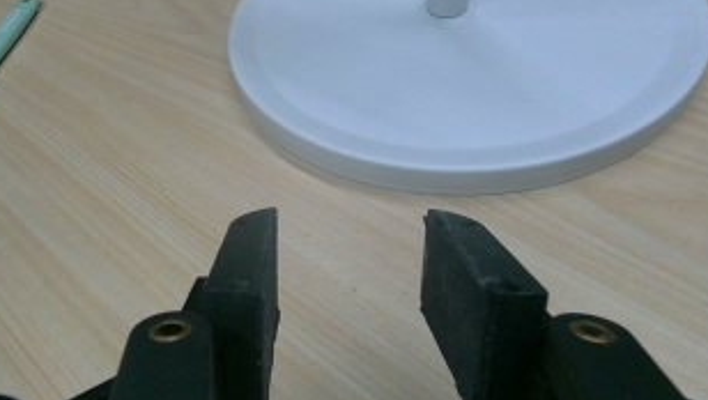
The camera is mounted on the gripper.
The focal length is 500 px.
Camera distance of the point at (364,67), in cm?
Looks like 21.8 centimetres.
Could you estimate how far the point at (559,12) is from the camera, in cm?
About 23.2 centimetres from the camera.
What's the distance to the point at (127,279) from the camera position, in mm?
170 millimetres or so.
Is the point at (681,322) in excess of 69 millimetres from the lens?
Yep
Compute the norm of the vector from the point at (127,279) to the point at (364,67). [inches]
approx 5.1 inches
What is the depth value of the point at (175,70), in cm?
Its depth is about 24.6 centimetres.
